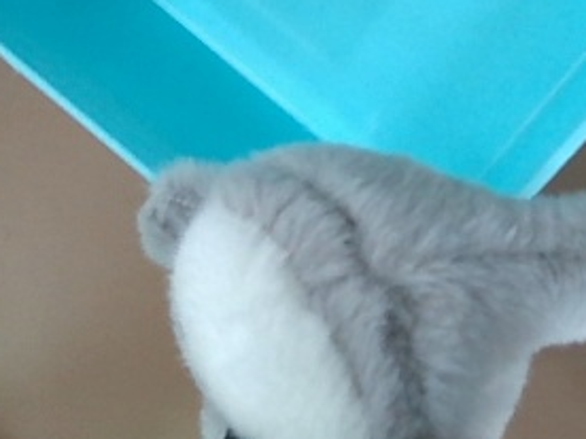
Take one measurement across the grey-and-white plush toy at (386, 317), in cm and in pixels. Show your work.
Real span ~ 6.4 cm
Edge pixels: (234, 162), (503, 436)
Span in pixels = sqrt((503 - 234)**2 + (436 - 162)**2) = 384 px
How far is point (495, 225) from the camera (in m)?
0.14
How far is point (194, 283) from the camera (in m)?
0.13
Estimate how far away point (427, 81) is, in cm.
36.9
